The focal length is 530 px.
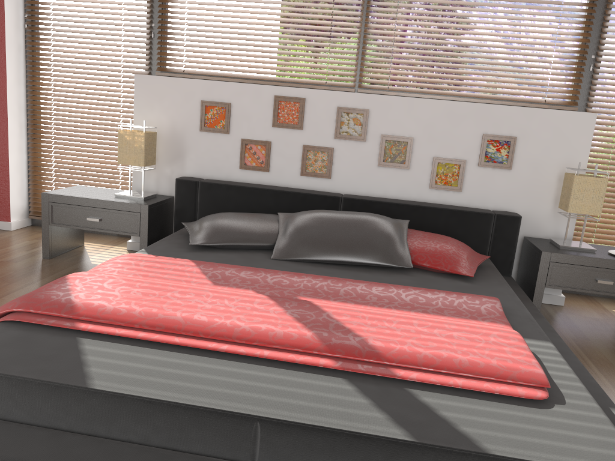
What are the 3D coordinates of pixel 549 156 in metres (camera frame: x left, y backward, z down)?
(-1.47, -3.24, -0.45)

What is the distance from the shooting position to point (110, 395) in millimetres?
1343

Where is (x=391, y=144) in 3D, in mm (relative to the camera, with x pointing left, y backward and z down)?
(-528, -3357, -539)

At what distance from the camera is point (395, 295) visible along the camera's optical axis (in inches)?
86.5

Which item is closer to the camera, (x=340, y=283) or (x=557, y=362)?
(x=557, y=362)

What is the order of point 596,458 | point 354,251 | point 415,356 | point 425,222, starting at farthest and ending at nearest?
point 425,222 → point 354,251 → point 415,356 → point 596,458

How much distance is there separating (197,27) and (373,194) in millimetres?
1710

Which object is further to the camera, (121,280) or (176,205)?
(176,205)

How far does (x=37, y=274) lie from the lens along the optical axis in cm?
309

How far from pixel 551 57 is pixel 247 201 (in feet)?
7.10

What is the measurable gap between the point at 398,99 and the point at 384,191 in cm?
58

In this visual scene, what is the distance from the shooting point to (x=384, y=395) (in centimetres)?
145

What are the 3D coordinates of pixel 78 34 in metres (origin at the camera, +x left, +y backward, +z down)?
(1.66, -3.86, -1.42)

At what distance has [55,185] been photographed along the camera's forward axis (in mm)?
4049

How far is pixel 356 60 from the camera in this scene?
142 inches

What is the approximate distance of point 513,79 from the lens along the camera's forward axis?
3.49 metres

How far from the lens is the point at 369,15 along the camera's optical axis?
3.48 meters

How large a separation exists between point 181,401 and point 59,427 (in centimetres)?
34

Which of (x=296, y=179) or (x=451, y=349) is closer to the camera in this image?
(x=451, y=349)

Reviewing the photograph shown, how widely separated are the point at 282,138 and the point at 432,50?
1.16 metres

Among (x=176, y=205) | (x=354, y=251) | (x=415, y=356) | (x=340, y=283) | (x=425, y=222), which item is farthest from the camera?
(x=176, y=205)

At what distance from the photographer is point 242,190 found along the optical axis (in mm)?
3364

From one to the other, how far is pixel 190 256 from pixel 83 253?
132cm
